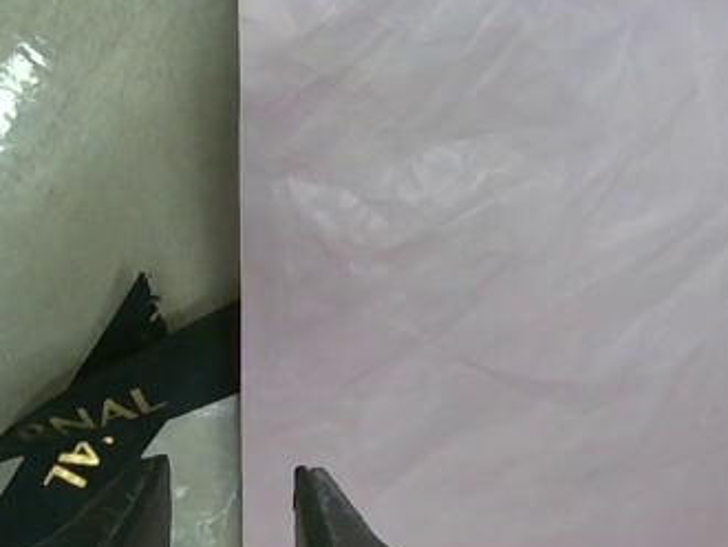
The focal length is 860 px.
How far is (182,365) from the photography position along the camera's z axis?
197 millimetres

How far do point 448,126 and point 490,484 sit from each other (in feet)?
0.30

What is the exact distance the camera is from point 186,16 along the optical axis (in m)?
0.19

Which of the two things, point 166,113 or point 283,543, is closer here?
point 166,113

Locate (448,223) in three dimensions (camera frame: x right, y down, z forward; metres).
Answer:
(0.018, -0.011, 0.193)

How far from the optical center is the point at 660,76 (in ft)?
0.64

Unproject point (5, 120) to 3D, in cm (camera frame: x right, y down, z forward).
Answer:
(-7.8, -3.4, 18.4)

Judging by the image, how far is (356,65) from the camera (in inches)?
6.96

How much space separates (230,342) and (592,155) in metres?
0.09

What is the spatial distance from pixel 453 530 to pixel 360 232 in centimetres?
8.8

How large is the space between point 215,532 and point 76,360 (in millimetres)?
60

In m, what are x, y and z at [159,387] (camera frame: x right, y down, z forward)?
(-0.048, 0.027, 0.198)

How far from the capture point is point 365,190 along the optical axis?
0.18 metres

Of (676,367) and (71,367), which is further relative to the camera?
(676,367)

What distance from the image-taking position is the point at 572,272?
0.20 m

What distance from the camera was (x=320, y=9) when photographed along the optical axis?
0.567ft

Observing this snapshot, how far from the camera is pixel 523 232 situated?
7.77 inches

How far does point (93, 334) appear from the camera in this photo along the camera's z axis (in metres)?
0.20

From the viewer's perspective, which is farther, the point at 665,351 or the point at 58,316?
the point at 665,351

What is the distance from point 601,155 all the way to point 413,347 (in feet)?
0.19
